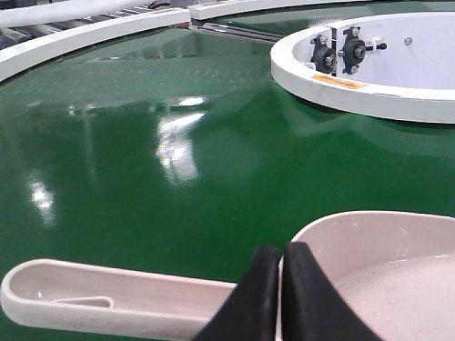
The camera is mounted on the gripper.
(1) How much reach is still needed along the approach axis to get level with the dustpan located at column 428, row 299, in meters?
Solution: 0.144 m
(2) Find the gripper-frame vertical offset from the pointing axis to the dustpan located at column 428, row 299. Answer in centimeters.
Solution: down by 12.5 cm
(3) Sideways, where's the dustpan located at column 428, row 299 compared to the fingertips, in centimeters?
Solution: right by 10.1 cm
